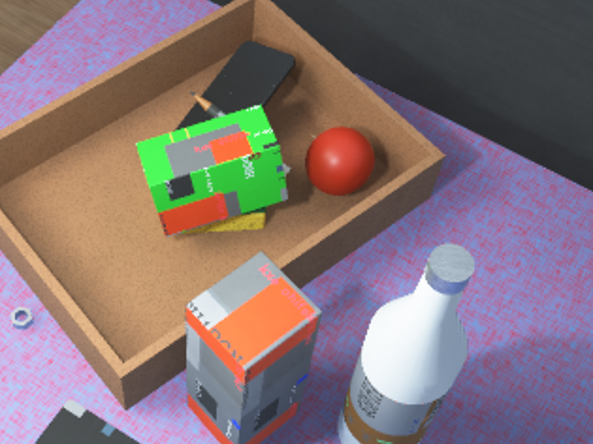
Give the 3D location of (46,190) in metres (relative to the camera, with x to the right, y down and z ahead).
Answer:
(-0.267, -0.034, 1.013)

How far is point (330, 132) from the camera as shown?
39.49 inches

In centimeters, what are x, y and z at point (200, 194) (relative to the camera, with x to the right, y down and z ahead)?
(-9.2, -2.6, 91.7)

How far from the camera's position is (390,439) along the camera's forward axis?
82.0 centimetres

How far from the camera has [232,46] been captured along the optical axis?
3.716ft

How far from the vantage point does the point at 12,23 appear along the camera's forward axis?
6.475 feet

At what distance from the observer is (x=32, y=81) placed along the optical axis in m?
1.099

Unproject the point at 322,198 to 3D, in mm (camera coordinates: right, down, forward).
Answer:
(28, -25, 1039)

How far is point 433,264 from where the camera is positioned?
65.1cm

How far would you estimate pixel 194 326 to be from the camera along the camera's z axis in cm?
74.4

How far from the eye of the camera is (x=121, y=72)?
1020 millimetres

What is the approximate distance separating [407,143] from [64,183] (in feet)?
1.196

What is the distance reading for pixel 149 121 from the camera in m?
1.077
